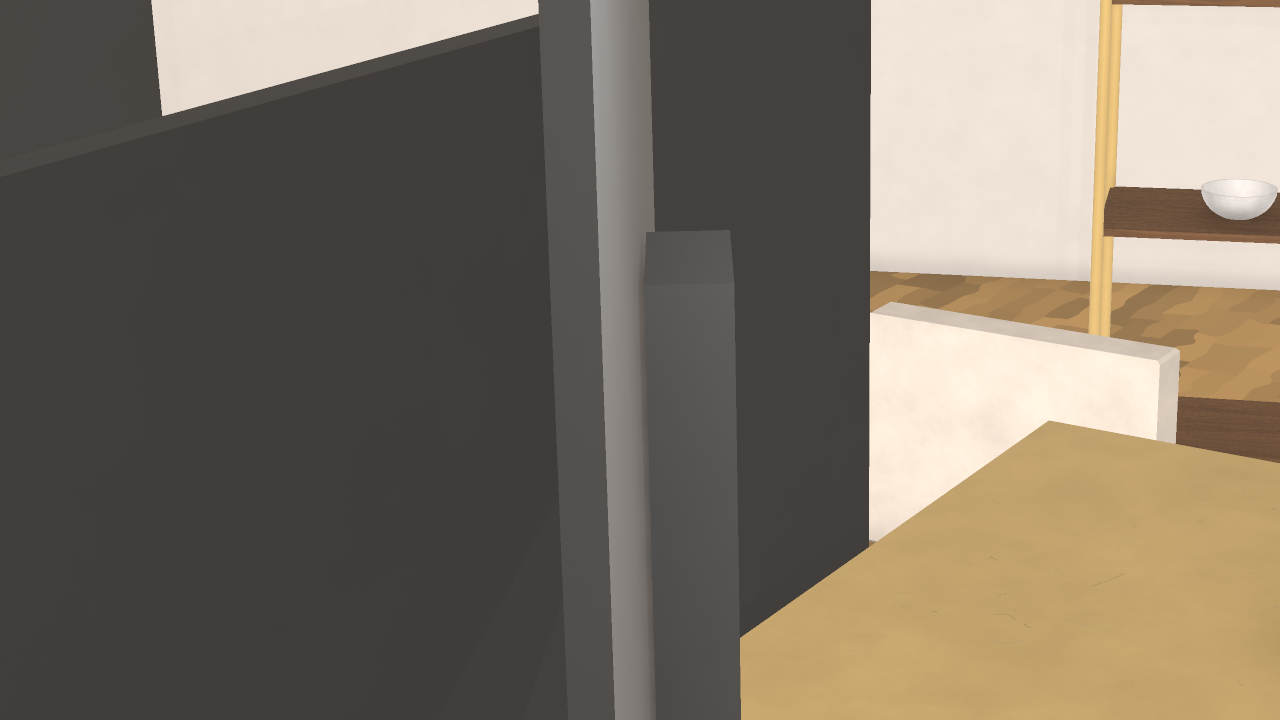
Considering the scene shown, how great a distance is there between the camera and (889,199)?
3.859 m

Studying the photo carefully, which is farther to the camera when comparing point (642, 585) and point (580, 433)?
point (642, 585)

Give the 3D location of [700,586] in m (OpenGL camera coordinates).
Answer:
(0.017, -0.065, -0.671)

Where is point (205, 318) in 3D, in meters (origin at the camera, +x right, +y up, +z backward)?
(-0.173, 0.017, -0.924)

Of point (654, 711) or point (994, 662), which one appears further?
point (994, 662)

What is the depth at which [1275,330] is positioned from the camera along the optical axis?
3.544 meters

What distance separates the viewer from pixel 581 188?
36.6 cm

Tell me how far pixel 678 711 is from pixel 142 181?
0.331 meters

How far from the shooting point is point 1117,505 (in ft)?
3.974

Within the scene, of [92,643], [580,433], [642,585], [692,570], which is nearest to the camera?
[580,433]

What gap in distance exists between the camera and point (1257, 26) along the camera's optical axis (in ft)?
11.867

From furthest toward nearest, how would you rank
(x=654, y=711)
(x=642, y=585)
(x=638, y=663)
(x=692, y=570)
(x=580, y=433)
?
1. (x=654, y=711)
2. (x=692, y=570)
3. (x=642, y=585)
4. (x=638, y=663)
5. (x=580, y=433)

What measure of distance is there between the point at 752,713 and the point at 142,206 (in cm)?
33.9

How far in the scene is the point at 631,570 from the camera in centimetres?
51.4

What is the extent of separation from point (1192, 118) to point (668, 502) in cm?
317.6

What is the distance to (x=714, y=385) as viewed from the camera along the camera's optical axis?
65.1 cm

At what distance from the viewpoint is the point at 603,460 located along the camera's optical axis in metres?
0.381

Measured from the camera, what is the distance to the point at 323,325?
984mm

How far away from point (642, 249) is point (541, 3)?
35.0cm

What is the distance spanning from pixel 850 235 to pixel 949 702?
419mm

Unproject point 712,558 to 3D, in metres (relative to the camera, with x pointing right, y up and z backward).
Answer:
(0.021, -0.057, -0.668)

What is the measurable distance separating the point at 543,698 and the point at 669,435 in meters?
0.538
